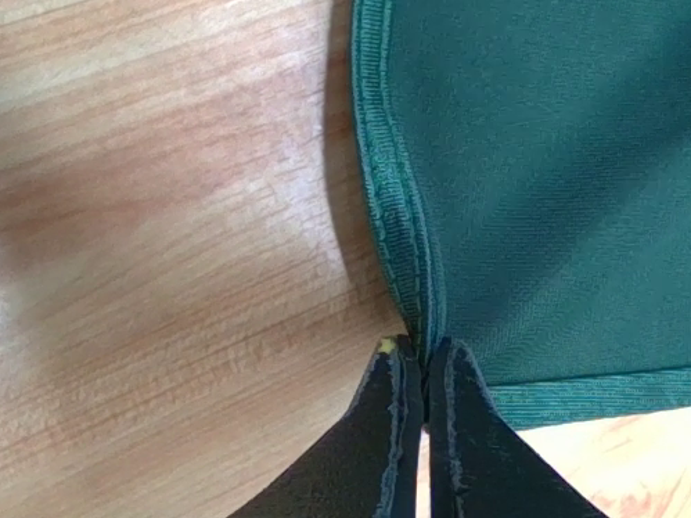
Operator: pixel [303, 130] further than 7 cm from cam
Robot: yes
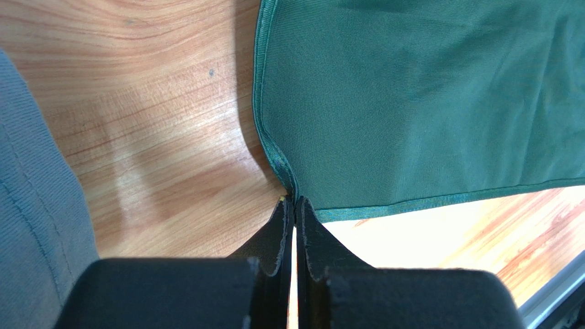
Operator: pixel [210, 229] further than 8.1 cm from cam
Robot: yes
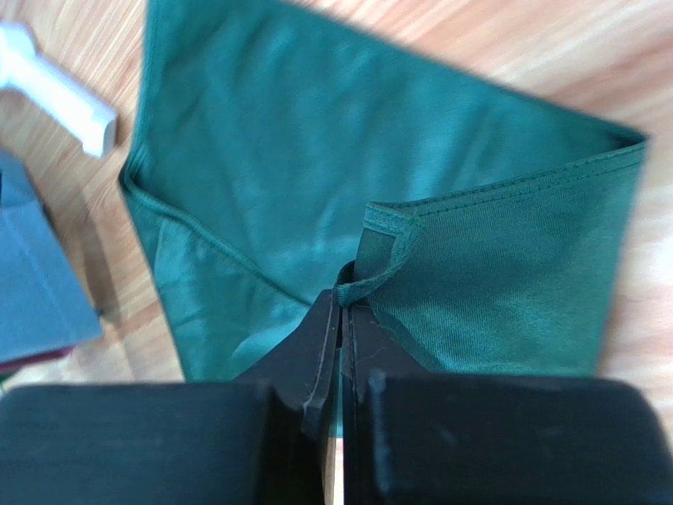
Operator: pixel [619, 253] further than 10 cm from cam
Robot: yes
